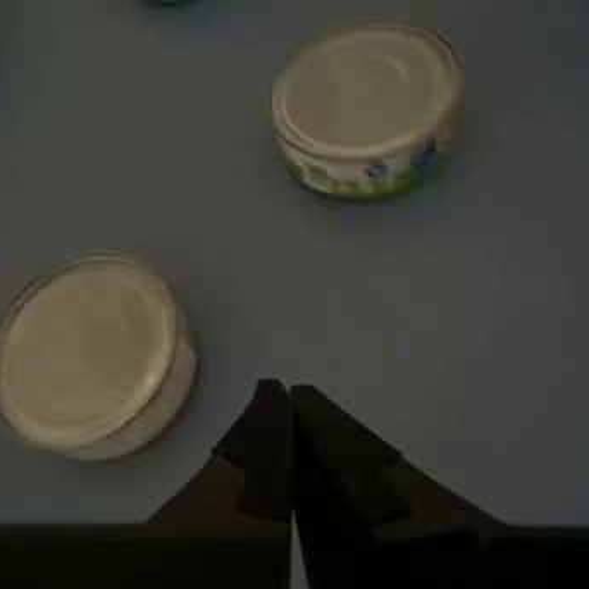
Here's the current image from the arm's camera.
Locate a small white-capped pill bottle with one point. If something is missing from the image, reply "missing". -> missing
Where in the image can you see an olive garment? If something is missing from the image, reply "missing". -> missing
